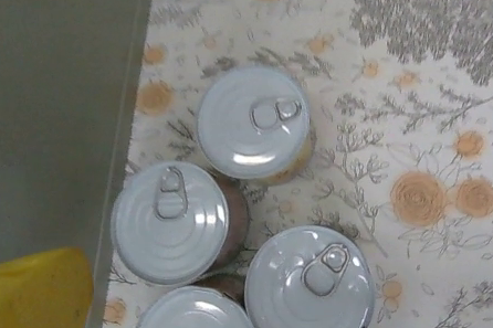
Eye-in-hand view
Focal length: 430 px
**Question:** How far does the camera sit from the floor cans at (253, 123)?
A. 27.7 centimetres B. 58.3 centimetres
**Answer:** A

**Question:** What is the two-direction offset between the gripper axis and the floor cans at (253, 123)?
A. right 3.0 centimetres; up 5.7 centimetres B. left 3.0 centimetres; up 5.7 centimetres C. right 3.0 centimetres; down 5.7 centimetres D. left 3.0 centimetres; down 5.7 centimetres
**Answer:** D

